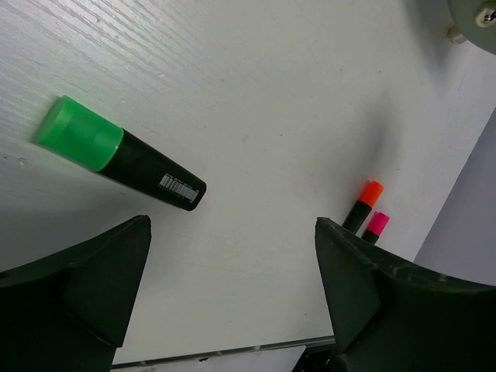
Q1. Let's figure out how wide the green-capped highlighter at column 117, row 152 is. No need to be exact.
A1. 0.03 m

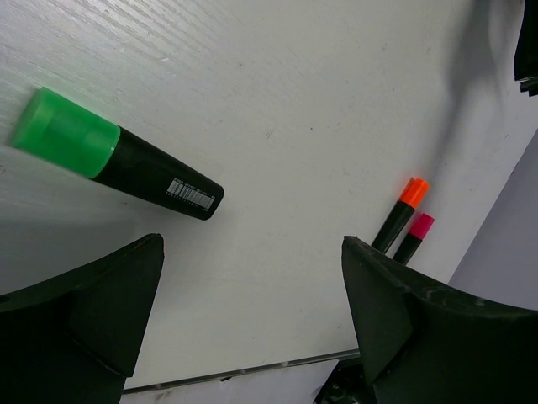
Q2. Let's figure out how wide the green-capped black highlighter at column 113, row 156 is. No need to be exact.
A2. 0.03 m

